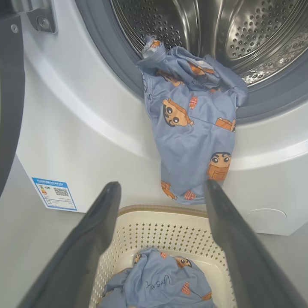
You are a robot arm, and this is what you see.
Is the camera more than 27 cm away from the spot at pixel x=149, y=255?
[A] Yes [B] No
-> A
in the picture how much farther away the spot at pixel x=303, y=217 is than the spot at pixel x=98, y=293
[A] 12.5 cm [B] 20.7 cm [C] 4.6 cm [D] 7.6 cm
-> D
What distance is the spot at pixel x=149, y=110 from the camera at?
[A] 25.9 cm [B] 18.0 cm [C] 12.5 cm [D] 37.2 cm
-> A
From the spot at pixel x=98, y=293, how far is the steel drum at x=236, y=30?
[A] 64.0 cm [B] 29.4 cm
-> A
